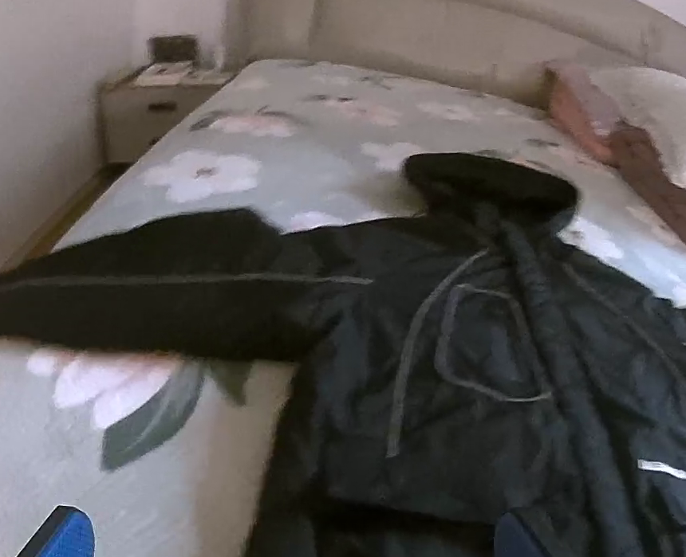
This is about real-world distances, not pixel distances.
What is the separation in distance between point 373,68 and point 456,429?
5.321 ft

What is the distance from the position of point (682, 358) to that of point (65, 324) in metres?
0.67

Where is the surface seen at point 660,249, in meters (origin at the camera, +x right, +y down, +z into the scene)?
(0.622, -0.083, 0.822)

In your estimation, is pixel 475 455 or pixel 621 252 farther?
pixel 621 252

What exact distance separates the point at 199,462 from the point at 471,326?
28.4 cm

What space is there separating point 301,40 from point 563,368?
5.266 ft

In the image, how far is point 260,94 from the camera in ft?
3.91

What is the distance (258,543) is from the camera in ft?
0.80

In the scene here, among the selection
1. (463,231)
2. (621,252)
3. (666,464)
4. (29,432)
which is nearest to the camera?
(29,432)

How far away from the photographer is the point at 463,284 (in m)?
0.52

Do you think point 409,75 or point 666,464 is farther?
point 409,75

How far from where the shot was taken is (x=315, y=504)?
269 millimetres

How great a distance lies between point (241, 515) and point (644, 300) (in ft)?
1.88

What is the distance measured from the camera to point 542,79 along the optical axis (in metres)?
1.67

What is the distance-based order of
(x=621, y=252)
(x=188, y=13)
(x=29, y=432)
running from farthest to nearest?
1. (x=188, y=13)
2. (x=621, y=252)
3. (x=29, y=432)

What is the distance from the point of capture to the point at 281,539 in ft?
0.81

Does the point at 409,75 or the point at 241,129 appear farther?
the point at 409,75

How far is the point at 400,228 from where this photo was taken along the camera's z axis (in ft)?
1.93

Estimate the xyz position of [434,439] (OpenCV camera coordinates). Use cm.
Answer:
(6.7, 11.3, 33.4)

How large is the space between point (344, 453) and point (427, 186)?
0.49 m

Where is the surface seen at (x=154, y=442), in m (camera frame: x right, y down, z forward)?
(-0.135, 0.115, 0.319)

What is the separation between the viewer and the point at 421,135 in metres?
1.07

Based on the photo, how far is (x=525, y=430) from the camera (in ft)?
1.16
